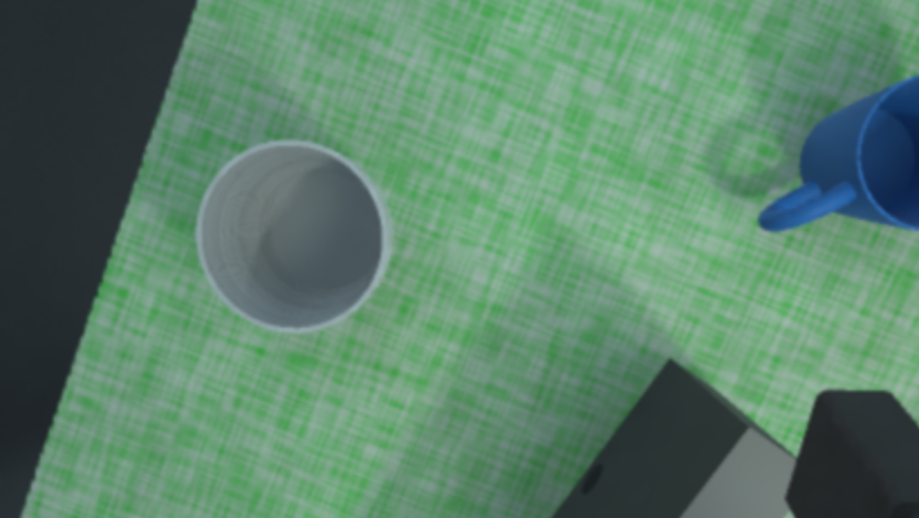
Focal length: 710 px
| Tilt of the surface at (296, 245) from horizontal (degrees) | 0 |
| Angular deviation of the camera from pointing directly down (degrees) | 5 |
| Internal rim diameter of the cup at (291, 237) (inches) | 3.4 |
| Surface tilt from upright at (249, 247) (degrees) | 11 |
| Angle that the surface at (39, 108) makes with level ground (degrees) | 90 |
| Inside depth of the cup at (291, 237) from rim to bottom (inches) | 2.8 |
